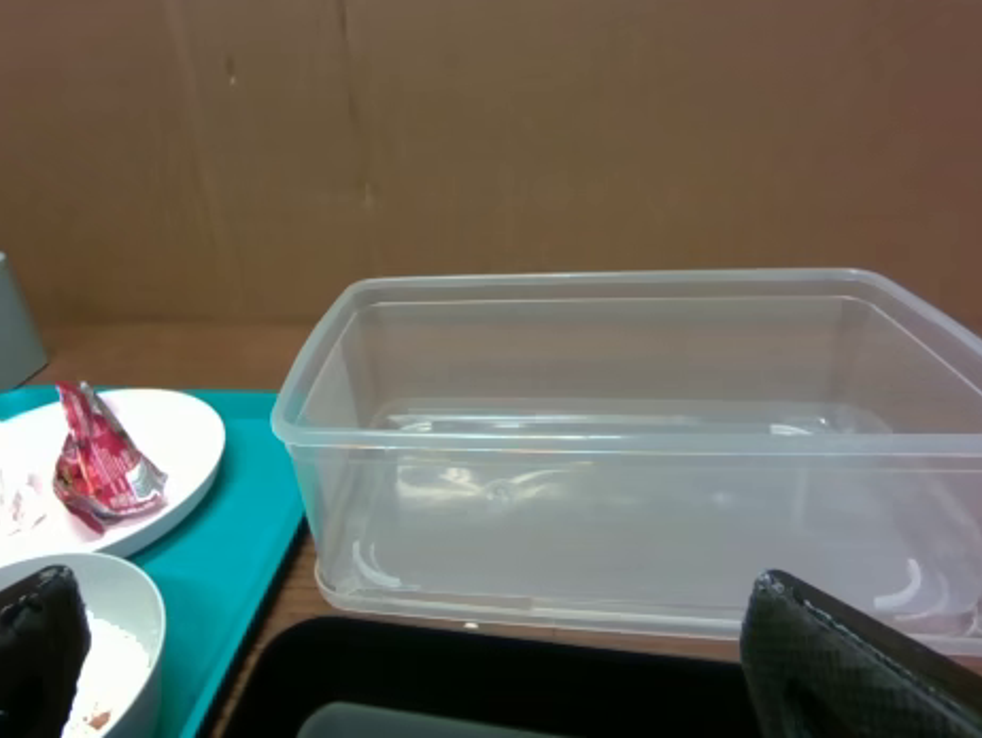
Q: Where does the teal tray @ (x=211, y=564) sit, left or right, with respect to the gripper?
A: left
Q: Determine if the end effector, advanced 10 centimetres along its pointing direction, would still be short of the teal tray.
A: Yes
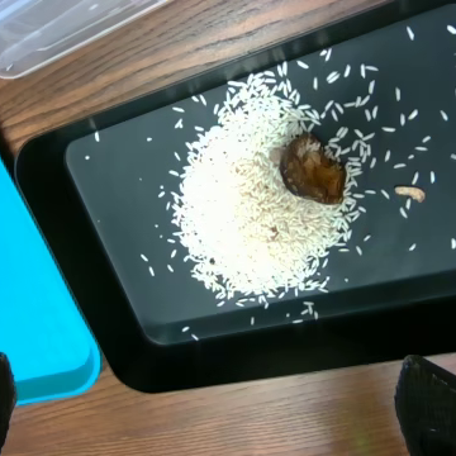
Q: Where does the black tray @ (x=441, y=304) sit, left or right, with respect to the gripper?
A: right
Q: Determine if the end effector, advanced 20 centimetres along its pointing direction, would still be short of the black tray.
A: No
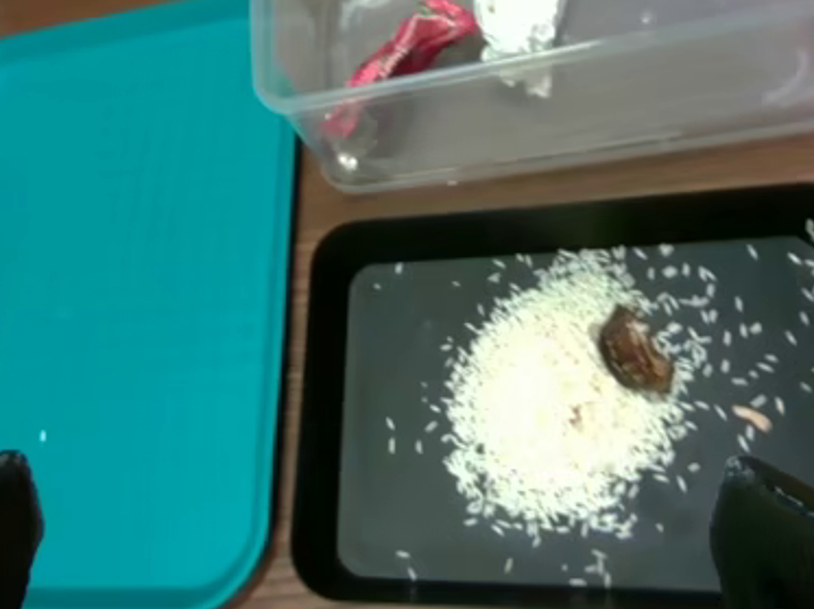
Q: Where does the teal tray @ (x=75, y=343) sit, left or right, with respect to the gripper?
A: left
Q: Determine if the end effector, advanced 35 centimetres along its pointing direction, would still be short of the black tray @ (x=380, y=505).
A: No
